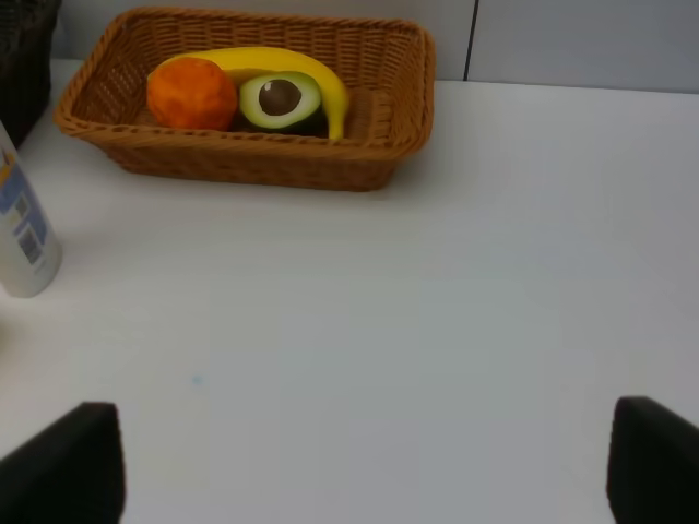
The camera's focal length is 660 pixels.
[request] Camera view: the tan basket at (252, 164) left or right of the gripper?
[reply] left
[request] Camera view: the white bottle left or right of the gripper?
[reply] left
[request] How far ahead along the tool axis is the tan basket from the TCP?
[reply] 42.4 cm
